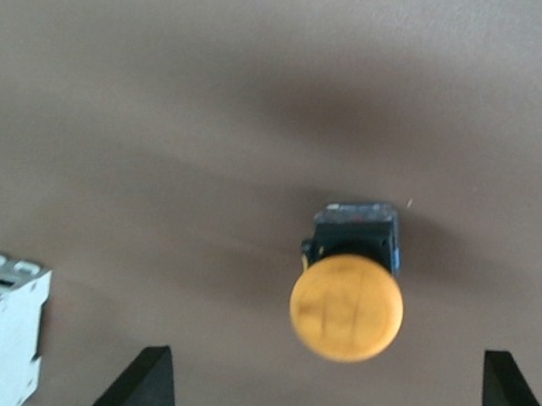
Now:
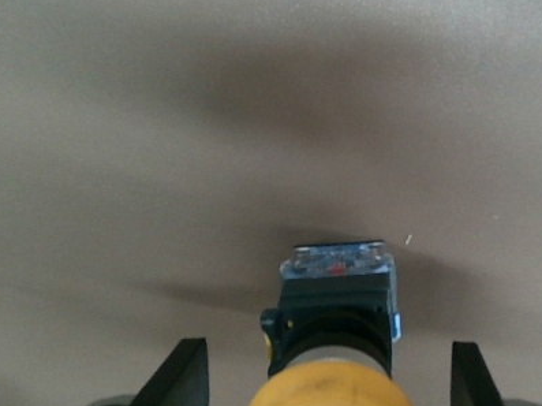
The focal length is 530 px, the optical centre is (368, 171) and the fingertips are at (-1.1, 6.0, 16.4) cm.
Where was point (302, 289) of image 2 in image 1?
[330, 229]
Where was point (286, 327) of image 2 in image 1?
[318, 251]
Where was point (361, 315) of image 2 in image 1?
[370, 245]
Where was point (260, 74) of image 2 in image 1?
[305, 79]
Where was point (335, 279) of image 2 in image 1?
[353, 224]
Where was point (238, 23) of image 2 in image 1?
[292, 42]
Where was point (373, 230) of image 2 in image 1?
[383, 196]
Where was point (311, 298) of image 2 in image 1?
[337, 234]
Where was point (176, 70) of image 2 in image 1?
[245, 75]
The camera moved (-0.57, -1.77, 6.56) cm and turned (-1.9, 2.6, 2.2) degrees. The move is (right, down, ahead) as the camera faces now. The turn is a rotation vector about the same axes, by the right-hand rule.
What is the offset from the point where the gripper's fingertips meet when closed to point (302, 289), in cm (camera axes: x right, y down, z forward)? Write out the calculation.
In image 1: (330, 229)
Lens distortion: small
Without the rotation = (330, 229) rotated by (1.9, -2.6, -2.2) degrees = (308, 213)
Disparity in y = 213 − 289 = -76 px
Pixels from centre = 213 − 171 = 42 px
Depth = (focal length × move down − pixels from centre × move ahead) ÷ disparity = (530 × (-1.77) − 42 × 6.56) ÷ (-76) = (-938.1 − 275.52) ÷ (-76) = -1213.62 ÷ (-76) = 16.0 cm
Right of the camera = (x − centre x) × depth ÷ focal length = (302 − 368) × 16.0 ÷ 530 = -2.0 cm
Down from the camera = (y − centre y) × depth ÷ focal length = (289 − 171) × 16.0 ÷ 530 = 3.6 cm
From the fingertips = (right, down, depth) − fingertips = (-2.0, 3.6, 16.0) − (-1.1, 6.0, 16.4) = (-0.9, -2.4, -0.4) cm
Is that point where the fingertips would close? no
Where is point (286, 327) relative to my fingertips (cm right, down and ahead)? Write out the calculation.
In image 1: (318, 251)
Lens distortion: small
Without the rotation = (318, 251) rotated by (1.9, -2.6, -2.2) degrees = (297, 236)
Disparity in y = 236 − 327 = -91 px
Pixels from centre = 236 − 171 = 65 px
Depth = (focal length × move down − pixels from centre × move ahead) ÷ disparity = (530 × (-1.77) − 65 × 6.56) ÷ (-91) = (-938.1 − 426.4) ÷ (-91) = -1364.5 ÷ (-91) = 15.0 cm
Right of the camera = (x − centre x) × depth ÷ focal length = (286 − 368) × 15.0 ÷ 530 = -2.3 cm
Down from the camera = (y − centre y) × depth ÷ focal length = (327 − 171) × 15.0 ÷ 530 = 4.4 cm
From the fingertips = (right, down, depth) − fingertips = (-2.3, 4.4, 15.0) − (-1.1, 6.0, 16.4) = (-1.2, -1.6, -1.4) cm
Is that point where the fingertips would close? maybe
